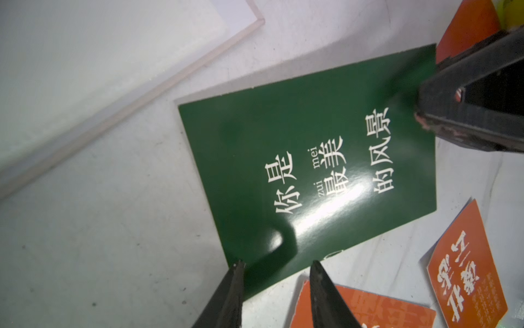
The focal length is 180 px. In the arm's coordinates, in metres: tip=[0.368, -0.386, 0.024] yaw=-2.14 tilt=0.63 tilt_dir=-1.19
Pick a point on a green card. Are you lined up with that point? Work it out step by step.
Green card: pixel (313, 149)
Where the gripper would land if it went straight down: (267, 264)
Error right in the image ≈ 0.025 m
Error up in the image ≈ 0.058 m
Image right, in the arm's axes = (cos(yaw), sin(yaw)) = (cos(-2.14), sin(-2.14)) = (-0.539, -0.842)
Image up, in the arm's axes = (-sin(yaw), cos(yaw)) = (0.842, -0.539)
Move = error right · image right + error up · image up = 0.025 · (-0.539, -0.842) + 0.058 · (0.842, -0.539) = (0.035, -0.052) m
Goal = tip + move = (0.368, -0.386) + (0.035, -0.052) = (0.403, -0.438) m
Distance to move = √(0.035² + (-0.052)²) = 0.063 m
Lined up (within 0.02 m)? 0.063 ≥ 0.02, so no
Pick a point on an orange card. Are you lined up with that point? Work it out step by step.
Orange card: pixel (466, 286)
Where the gripper would land if it went straight down: (267, 264)
Error right in the image ≈ 0.215 m
Error up in the image ≈ -0.063 m
Image right, in the arm's axes = (cos(yaw), sin(yaw)) = (cos(-2.14), sin(-2.14)) = (-0.539, -0.842)
Image up, in the arm's axes = (-sin(yaw), cos(yaw)) = (0.842, -0.539)
Move = error right · image right + error up · image up = 0.215 · (-0.539, -0.842) + (-0.063) · (0.842, -0.539) = (-0.169, -0.147) m
Goal = tip + move = (0.368, -0.386) + (-0.169, -0.147) = (0.199, -0.533) m
Distance to move = √((-0.169)² + (-0.147)²) = 0.224 m
Lined up (within 0.02 m)? 0.224 ≥ 0.02, so no
